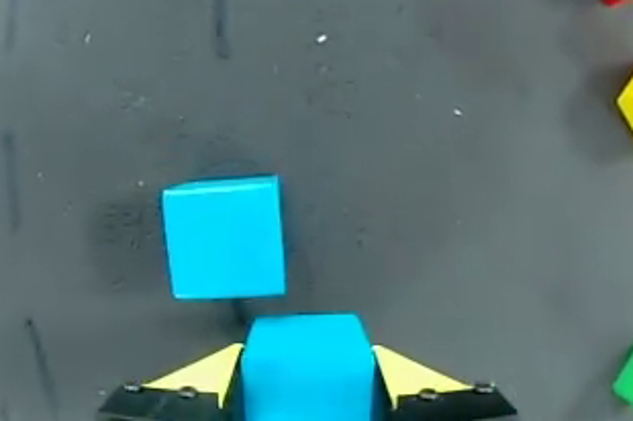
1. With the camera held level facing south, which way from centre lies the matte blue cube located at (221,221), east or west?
East.
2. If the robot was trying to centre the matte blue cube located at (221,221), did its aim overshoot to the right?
Yes.
